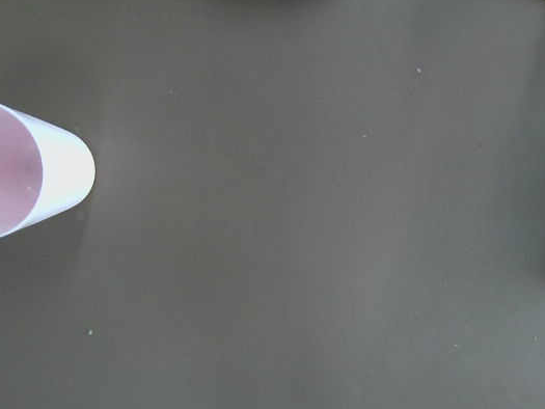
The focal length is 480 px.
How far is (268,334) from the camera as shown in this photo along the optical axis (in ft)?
1.12

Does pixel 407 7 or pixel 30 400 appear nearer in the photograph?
pixel 407 7

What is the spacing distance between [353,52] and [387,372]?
0.731 ft

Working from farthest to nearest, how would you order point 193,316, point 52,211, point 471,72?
point 193,316, point 471,72, point 52,211

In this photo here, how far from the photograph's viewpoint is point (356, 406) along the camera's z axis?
1.109 ft

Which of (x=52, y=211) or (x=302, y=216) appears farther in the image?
(x=302, y=216)

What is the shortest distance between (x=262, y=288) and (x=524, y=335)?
0.605 ft

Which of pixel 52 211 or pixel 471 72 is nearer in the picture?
pixel 52 211

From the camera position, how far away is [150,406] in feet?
1.15

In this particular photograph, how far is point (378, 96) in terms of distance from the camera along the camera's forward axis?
0.32m

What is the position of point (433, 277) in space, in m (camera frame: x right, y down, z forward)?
(0.111, 0.051, 0.328)

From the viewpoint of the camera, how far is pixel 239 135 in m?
0.33

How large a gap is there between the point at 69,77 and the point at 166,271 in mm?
153

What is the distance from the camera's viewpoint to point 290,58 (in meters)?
0.33

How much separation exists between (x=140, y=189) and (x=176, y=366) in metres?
0.13

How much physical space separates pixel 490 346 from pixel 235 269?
0.608ft

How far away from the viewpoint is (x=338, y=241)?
0.33 metres

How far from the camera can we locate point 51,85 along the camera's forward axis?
344mm

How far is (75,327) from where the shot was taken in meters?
0.35

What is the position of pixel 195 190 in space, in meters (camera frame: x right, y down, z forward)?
(-0.054, -0.010, 0.339)

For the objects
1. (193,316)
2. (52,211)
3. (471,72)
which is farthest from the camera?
(193,316)

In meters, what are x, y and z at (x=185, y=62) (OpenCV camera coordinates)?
(-0.060, -0.098, 0.335)

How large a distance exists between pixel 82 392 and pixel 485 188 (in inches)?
12.64
